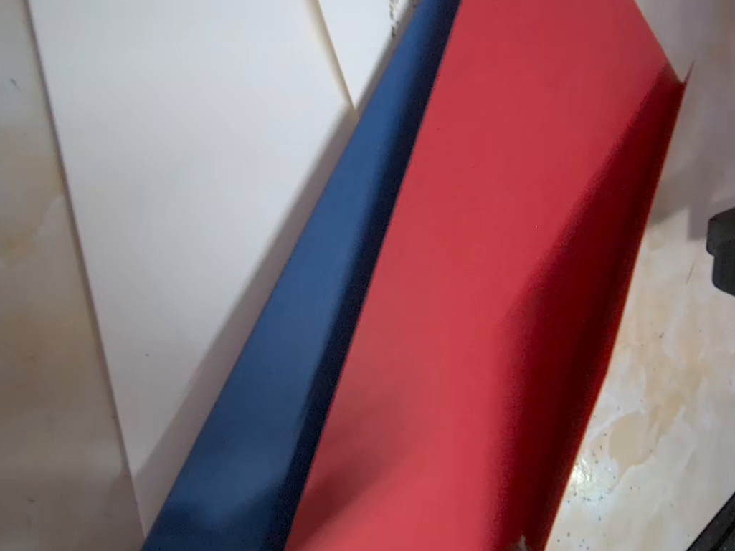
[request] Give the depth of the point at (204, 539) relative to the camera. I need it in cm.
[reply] 10.3 cm
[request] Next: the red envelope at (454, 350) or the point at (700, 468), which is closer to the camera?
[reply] the red envelope at (454, 350)
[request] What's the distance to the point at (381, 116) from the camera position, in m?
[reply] 0.121 m
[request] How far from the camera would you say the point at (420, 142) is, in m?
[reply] 0.125 m
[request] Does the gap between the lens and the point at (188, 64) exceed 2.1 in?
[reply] yes
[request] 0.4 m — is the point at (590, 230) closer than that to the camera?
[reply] yes
